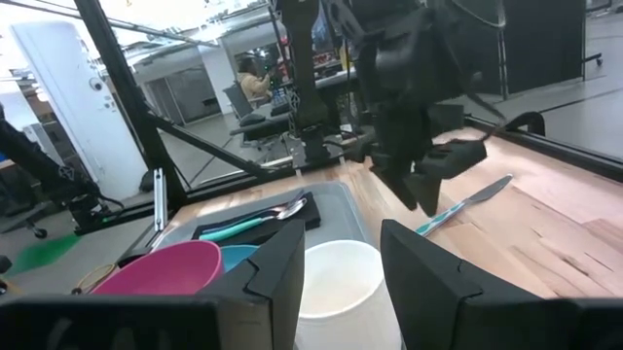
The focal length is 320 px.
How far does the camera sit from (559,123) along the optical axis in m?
2.919

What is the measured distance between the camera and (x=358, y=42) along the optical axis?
32.0 cm

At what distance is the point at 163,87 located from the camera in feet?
14.373

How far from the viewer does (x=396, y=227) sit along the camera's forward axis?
9.7 cm

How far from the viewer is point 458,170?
0.991 feet

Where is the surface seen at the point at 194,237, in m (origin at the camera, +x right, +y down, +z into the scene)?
(-0.218, 0.114, 0.584)

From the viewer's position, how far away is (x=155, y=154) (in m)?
0.751

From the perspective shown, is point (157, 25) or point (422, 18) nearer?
point (422, 18)

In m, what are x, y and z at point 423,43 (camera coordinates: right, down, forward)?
(0.095, -0.113, 0.265)

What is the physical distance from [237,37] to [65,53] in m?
2.037

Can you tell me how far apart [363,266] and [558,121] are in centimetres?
362.6

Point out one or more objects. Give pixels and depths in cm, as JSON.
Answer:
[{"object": "table knife", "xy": [467, 206], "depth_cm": 44.2}]

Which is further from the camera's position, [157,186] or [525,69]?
[525,69]

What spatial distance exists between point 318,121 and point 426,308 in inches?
26.74

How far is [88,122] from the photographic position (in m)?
3.435

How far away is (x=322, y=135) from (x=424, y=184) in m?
0.434

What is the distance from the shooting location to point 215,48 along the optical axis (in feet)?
14.402

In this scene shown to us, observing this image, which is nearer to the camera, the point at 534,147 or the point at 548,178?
the point at 548,178
